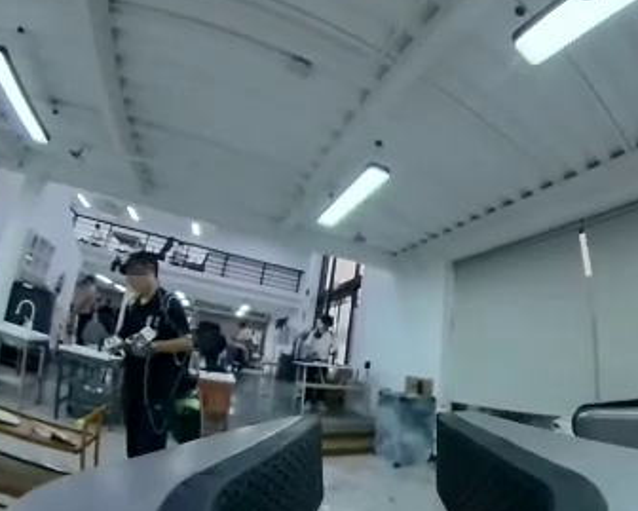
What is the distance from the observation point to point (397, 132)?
2.093 m

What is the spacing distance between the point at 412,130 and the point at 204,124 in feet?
5.702

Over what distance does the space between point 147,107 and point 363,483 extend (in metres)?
3.798

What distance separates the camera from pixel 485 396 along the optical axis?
2.541 metres

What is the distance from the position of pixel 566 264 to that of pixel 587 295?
1.212 ft

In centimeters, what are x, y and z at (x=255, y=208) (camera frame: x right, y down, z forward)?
(-80.9, -60.1, 367.0)

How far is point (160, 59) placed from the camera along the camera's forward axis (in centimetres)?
176.3

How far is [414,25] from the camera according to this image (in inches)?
50.96

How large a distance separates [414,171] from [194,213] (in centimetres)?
276.6

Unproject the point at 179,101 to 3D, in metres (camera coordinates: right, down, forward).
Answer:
(-1.144, -1.225, 2.136)

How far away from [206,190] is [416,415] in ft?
11.790

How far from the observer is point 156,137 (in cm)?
258.5

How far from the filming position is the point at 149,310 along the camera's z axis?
1.672 metres

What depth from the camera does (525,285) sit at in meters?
2.482

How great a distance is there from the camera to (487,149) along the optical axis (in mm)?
2013

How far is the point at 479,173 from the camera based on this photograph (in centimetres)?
230.9

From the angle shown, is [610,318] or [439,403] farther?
[439,403]

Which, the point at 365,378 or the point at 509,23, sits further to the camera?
the point at 365,378

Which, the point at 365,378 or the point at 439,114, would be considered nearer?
the point at 439,114

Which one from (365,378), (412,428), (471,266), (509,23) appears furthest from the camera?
(365,378)

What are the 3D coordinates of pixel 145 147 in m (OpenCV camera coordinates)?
(-1.792, -1.103, 2.745)

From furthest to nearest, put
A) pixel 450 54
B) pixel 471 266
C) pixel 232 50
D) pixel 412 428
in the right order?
pixel 471 266, pixel 412 428, pixel 232 50, pixel 450 54

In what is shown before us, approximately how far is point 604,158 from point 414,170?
1.695m
